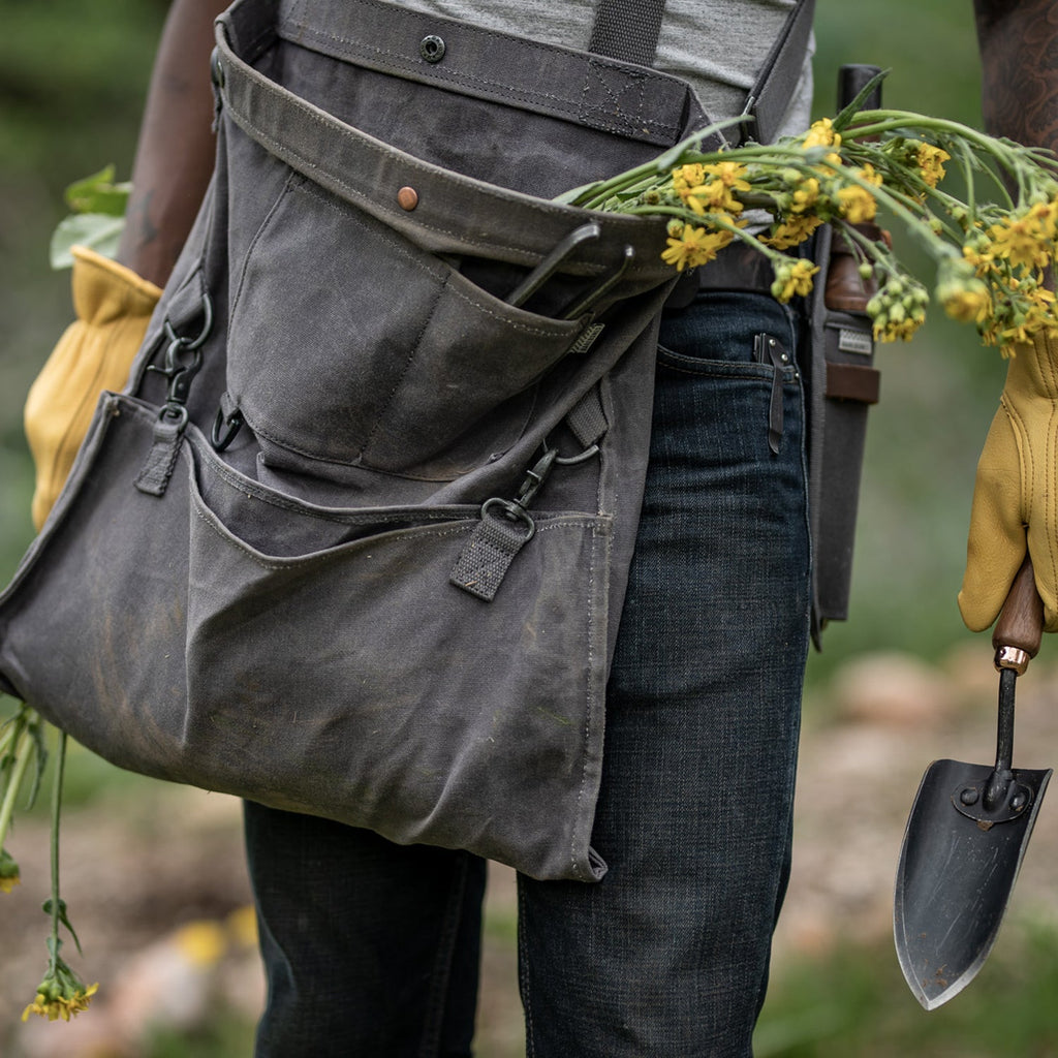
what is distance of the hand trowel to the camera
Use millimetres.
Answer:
1169 millimetres
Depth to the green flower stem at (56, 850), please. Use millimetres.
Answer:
1319 millimetres
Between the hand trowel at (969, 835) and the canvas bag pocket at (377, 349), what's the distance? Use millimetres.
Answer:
479 millimetres
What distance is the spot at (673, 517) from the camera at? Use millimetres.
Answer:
1112 millimetres
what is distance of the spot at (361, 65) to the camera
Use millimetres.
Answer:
1112 millimetres
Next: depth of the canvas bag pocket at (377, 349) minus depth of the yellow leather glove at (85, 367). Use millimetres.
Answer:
-223 millimetres
